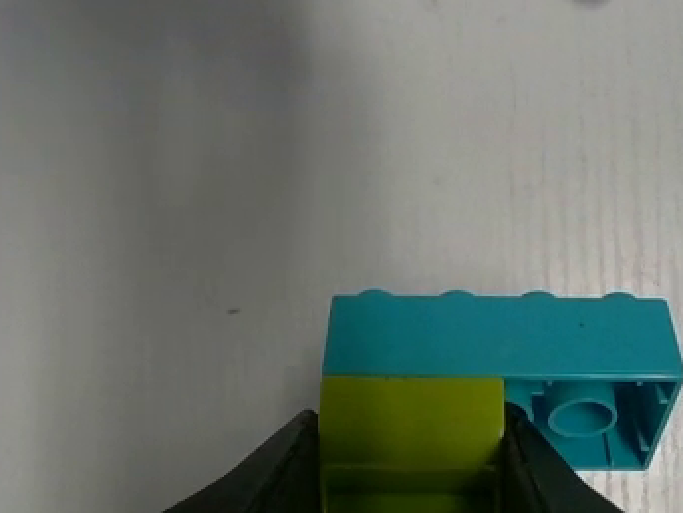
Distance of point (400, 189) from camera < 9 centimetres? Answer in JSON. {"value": false}
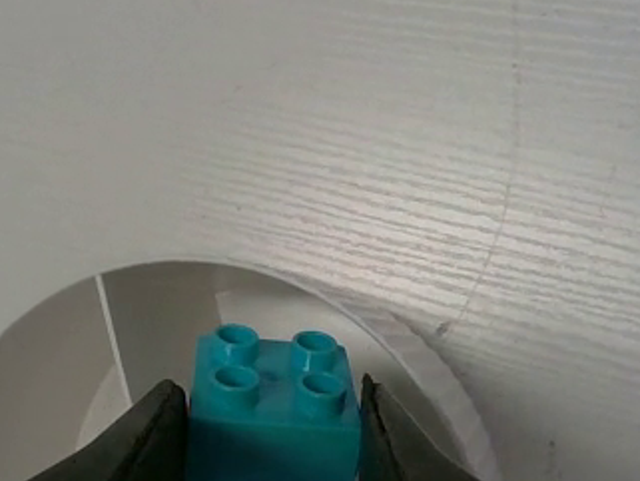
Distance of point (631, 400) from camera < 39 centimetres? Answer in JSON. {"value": true}
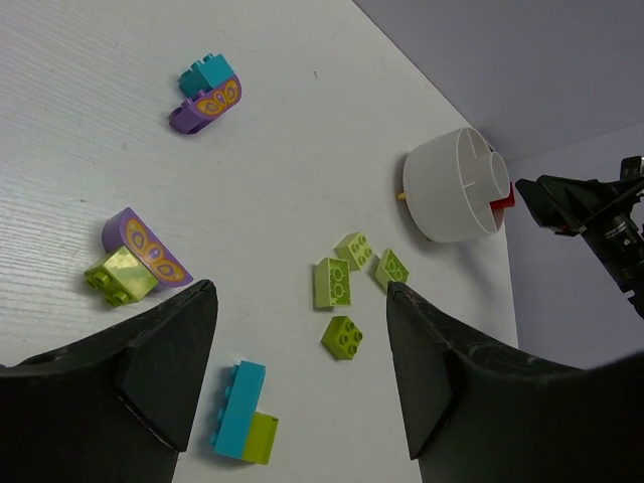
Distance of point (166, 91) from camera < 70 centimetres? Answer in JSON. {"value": true}
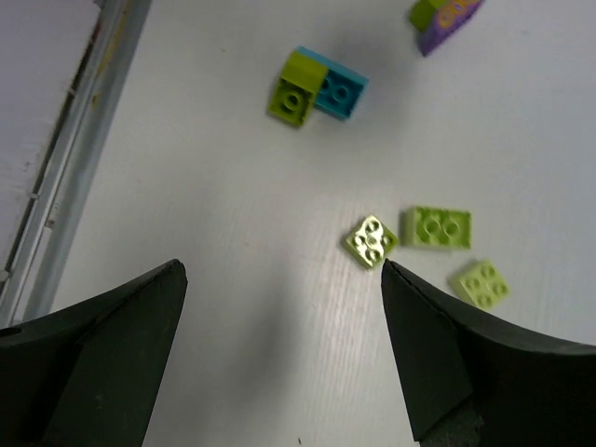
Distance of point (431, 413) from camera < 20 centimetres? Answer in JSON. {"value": true}
